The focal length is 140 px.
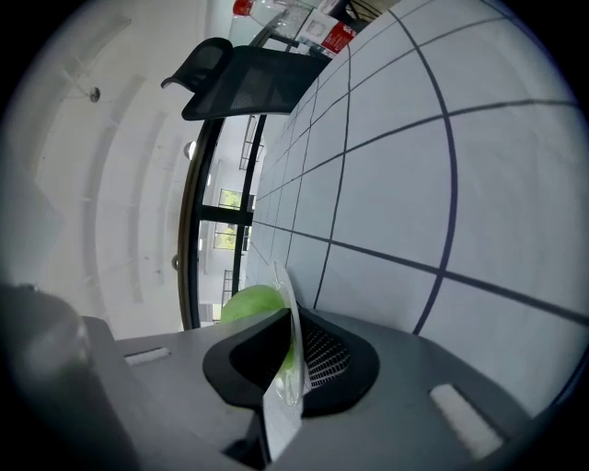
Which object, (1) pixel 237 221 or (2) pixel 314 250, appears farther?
(1) pixel 237 221

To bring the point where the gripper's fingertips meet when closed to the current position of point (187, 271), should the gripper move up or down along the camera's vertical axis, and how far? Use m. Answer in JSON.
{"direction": "down", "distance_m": 0.079}

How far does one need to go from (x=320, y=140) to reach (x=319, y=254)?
0.116 meters

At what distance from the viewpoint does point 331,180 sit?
4.13 inches

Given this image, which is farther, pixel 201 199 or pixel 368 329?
pixel 201 199

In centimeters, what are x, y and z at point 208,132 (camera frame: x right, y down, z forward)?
(-34.4, -41.5, 41.8)

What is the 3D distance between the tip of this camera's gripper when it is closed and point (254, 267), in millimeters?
252

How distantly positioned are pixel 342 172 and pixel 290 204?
0.096 m

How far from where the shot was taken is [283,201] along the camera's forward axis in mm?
205

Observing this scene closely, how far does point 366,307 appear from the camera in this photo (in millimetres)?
64

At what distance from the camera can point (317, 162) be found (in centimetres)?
12.7

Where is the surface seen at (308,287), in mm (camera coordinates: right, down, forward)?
(11, 43, 117)

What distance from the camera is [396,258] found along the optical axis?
55 millimetres

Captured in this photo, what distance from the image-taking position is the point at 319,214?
0.116m

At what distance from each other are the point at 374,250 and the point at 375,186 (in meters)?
0.035

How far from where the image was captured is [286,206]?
0.191 metres

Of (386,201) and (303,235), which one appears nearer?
(386,201)

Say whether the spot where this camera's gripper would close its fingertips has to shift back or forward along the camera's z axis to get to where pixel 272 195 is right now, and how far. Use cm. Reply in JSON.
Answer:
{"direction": "forward", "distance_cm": 16.1}

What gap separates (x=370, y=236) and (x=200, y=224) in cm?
57.5

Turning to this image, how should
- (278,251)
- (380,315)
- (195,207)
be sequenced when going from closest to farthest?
(380,315)
(278,251)
(195,207)

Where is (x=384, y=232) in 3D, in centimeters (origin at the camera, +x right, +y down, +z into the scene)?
(4.4, -0.3, 6.2)

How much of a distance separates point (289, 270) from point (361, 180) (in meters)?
0.117

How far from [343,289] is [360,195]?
5.9 cm

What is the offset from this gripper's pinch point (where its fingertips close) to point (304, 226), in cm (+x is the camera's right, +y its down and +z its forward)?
(1.6, -6.4, 3.2)

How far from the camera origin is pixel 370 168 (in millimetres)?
71

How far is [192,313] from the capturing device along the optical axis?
46.8 centimetres

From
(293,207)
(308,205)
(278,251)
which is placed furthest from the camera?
(278,251)
